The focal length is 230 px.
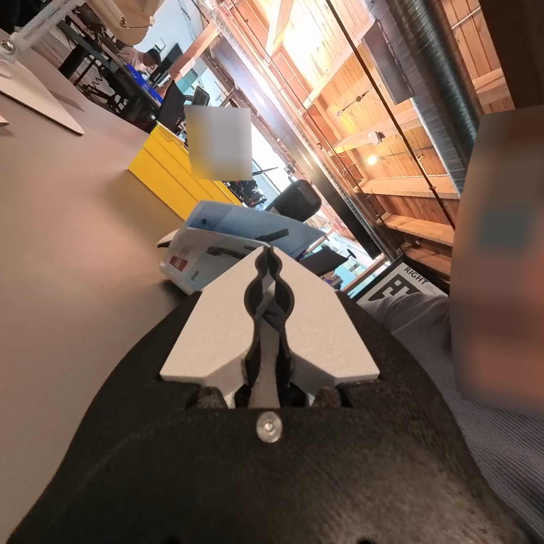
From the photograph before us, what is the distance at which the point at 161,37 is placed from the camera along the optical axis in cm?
496.0

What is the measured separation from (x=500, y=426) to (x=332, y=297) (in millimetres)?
271

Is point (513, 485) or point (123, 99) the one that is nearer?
point (513, 485)

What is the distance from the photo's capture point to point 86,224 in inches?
8.74

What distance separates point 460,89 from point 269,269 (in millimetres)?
2849

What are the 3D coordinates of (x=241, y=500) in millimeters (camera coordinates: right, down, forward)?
(-5, 40, 40)

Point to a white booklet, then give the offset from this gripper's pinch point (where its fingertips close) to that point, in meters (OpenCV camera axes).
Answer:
(206, 265), offset (-0.059, 0.009, 0.051)

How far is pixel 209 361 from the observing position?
0.068 m

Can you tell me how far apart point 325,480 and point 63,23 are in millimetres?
2855

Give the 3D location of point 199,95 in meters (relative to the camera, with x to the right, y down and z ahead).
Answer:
(-0.799, -1.958, 2.529)

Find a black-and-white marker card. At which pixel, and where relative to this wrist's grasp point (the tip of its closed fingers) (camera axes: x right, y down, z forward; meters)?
(412,279), offset (0.512, 0.044, 0.680)

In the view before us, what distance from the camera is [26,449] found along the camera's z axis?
9.3cm

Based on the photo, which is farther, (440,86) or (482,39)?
(482,39)

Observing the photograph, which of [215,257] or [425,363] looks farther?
[425,363]

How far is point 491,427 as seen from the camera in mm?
223

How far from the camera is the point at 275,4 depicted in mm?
3548

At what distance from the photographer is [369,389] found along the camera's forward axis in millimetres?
62

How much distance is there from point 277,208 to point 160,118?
223.0 centimetres

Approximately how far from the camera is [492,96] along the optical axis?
6.889 ft
